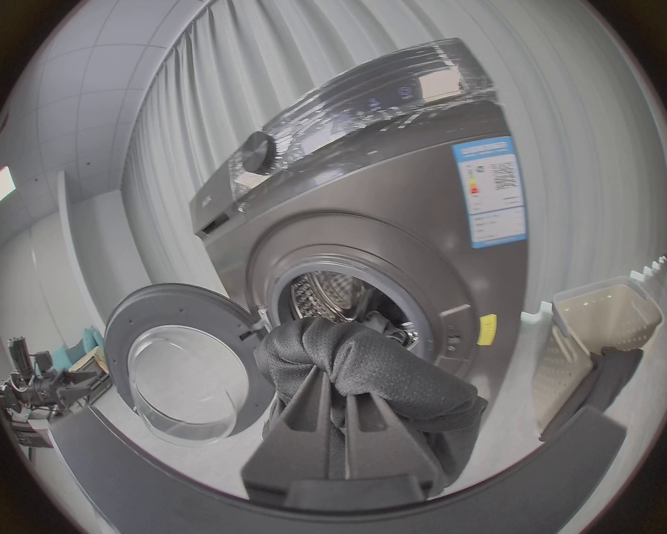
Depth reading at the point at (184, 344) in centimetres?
30.1 centimetres
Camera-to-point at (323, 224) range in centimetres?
24.2 centimetres
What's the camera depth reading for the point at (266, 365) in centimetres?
8.7 centimetres
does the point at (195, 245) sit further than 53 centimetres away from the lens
yes
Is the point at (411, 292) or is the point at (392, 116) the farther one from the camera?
the point at (411, 292)
